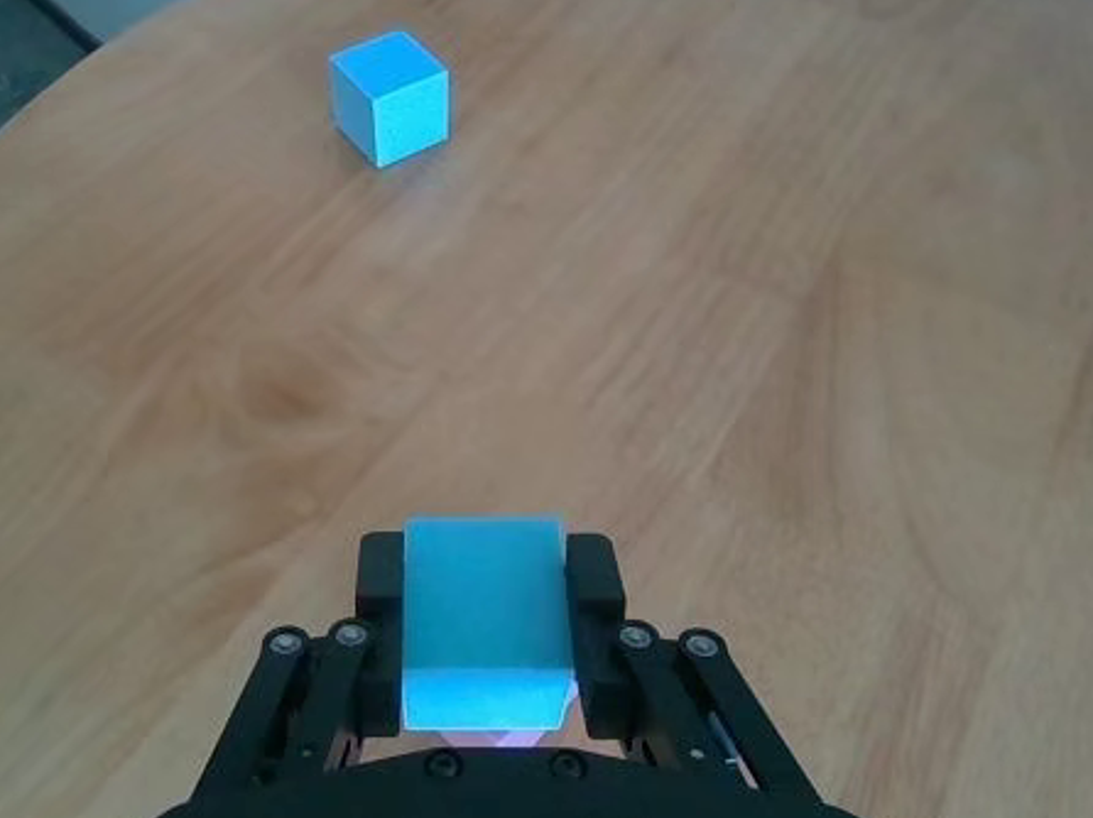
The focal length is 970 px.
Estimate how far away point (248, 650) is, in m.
0.230
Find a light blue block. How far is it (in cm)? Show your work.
Position in the image: (385, 79)
Opposite edges: (367, 42), (415, 152)
Span in pixels = √((415 − 367)² + (152 − 42)²) = 120 px
Real span ≈ 4.1 cm
Distance from the camera = focal length × real span / span in pixels = 970 × 4.1 / 120 = 33.1 cm
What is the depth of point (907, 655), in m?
0.225
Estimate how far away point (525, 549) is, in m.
0.173
